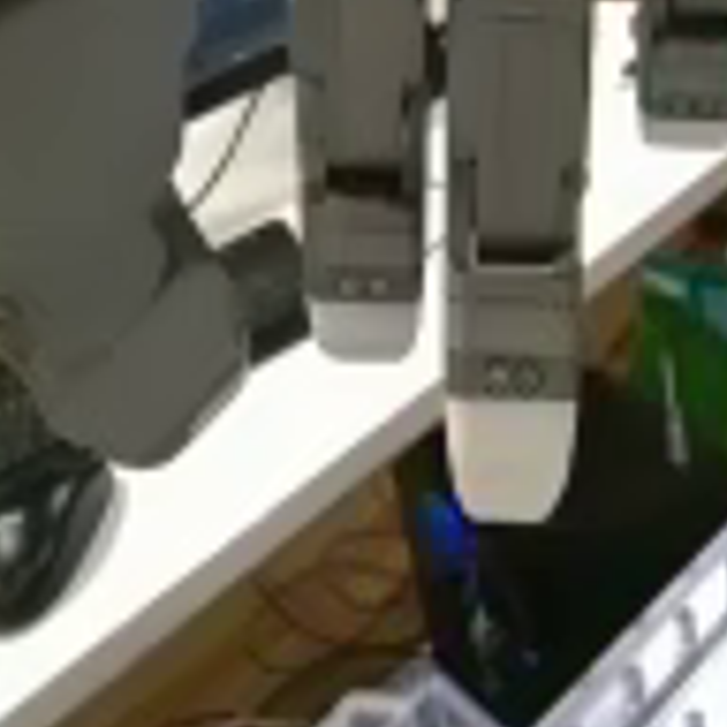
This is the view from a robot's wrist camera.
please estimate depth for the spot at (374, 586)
1.774 metres.

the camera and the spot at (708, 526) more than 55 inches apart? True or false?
false

